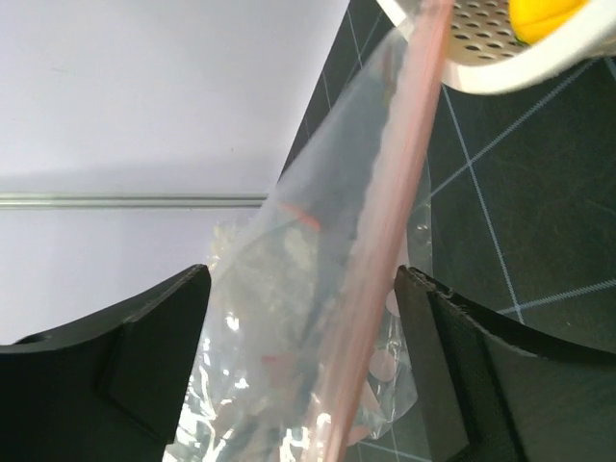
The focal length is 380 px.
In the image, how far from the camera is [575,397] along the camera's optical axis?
2.00 inches

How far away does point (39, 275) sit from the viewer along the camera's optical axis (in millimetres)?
792

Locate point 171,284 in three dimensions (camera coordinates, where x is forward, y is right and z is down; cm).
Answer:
(11.7, -4.3, 1.7)

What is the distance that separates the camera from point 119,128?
0.670 meters

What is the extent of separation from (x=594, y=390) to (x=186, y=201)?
944 mm

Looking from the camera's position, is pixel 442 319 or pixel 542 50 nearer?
pixel 442 319

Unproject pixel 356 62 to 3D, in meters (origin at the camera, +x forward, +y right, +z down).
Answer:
(0.456, 0.057, -0.205)

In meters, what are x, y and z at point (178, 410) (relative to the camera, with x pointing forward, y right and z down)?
(0.113, -0.039, 0.054)

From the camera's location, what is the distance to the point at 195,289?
0.127 m

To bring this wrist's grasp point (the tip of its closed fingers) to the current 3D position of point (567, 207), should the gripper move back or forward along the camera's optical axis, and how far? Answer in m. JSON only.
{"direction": "forward", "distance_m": 0.057}

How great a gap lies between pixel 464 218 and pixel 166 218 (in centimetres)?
77.9

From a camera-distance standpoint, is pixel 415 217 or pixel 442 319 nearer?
pixel 442 319

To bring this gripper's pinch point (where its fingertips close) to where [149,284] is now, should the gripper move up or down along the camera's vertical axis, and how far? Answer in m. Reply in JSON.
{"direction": "down", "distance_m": 0.103}

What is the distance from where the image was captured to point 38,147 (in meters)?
0.691

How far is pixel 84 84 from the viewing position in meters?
0.569

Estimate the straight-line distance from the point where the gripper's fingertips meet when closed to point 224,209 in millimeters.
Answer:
842

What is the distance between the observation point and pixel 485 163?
10.36 inches

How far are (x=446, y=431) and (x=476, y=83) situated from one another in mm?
128

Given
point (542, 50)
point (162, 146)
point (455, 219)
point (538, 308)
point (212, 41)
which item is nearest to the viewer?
point (542, 50)

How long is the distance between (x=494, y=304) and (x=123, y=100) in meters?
0.615

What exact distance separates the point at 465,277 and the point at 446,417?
8.12 inches

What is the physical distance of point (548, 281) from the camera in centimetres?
21.9

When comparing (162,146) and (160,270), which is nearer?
(162,146)

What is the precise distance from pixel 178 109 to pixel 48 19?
21.0cm

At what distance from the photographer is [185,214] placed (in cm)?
92.8

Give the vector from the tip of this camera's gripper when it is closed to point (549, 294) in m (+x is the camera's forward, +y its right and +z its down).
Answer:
(0.069, 0.143, 0.019)

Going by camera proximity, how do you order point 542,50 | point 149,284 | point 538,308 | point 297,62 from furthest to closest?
point 149,284, point 297,62, point 538,308, point 542,50
